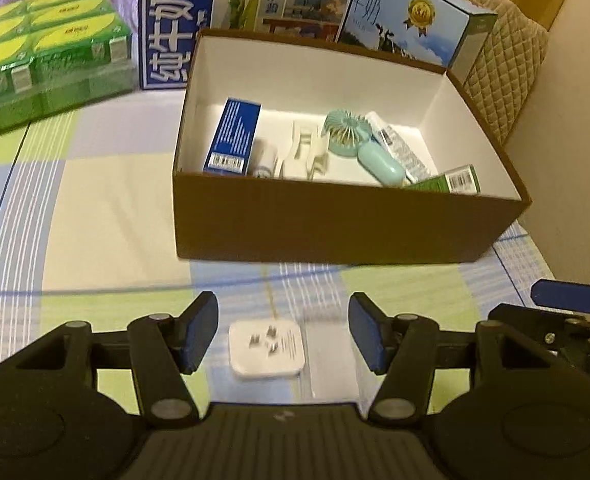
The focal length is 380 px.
depth of the brown box at (334,230)
Use centimeters. No need to be exact. Tell me briefly.
Answer: The camera is 33 cm from the brown box at (334,230).
What's the depth of the blue carton at (232,138) in this frame, in centimeters? No need to be exact. Tell me briefly.
Answer: It's about 36 cm away.
If I drew a straight line from pixel (127,176) to the green multipack at (38,56), how long would it be, in centimeters? No need to be exact. Tell me briefly.
Answer: ~19 cm
Quick check: how far is the checked cloth at (89,199) from the blue carton at (232,138), in centimeters? No need to be exact. Tell me briefly.
Answer: They're about 17 cm apart.
What's the depth to the white plug adapter at (266,350), in centimeters? No need to be exact. Tell me briefly.
Answer: 29 cm or so.
